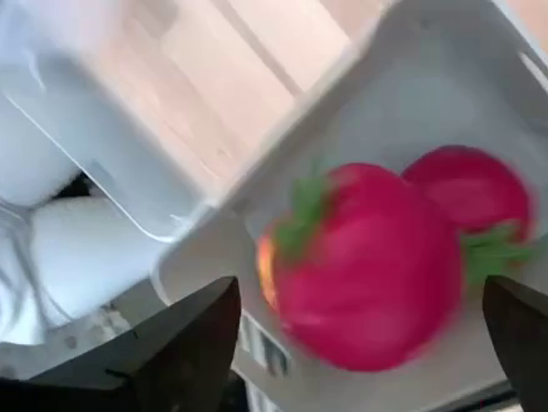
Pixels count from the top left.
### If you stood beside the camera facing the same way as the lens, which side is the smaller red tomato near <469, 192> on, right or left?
Right

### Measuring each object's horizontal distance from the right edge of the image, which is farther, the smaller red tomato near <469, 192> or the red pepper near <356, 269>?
The red pepper

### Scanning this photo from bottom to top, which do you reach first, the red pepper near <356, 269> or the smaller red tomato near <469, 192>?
The red pepper

